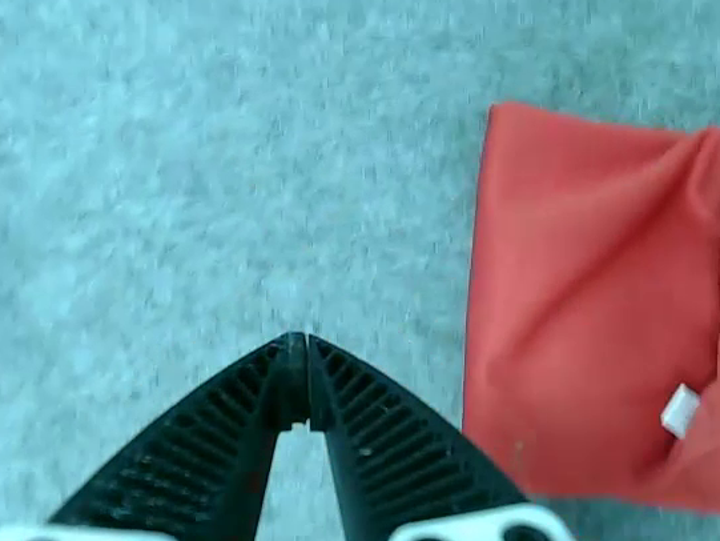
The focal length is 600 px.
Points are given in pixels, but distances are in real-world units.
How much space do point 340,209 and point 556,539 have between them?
0.18 m

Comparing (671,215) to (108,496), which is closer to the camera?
(108,496)

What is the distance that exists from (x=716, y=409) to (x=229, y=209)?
7.62 inches

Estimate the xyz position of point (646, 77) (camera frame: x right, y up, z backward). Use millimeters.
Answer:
(111, 75, -241)

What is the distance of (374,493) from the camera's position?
87 millimetres

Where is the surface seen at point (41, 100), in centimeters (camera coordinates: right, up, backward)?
(-12.9, 6.9, -23.9)

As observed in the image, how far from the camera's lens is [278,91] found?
240mm

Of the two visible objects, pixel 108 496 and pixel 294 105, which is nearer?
pixel 108 496

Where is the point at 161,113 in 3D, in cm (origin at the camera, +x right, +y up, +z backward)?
(-8.0, 6.3, -24.0)

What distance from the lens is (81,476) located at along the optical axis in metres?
0.25

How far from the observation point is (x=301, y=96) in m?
0.24

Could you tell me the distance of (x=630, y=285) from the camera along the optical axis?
0.22 meters

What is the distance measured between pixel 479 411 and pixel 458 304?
0.143 feet

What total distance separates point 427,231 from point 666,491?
12.6 centimetres

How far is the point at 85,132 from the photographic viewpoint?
0.786 ft

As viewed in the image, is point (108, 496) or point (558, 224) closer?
point (108, 496)

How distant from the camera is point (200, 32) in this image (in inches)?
9.40

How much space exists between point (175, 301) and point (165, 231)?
2.9 centimetres

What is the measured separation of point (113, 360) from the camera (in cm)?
24.3

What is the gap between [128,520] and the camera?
8.0 cm

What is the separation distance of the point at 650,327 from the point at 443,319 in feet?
0.24
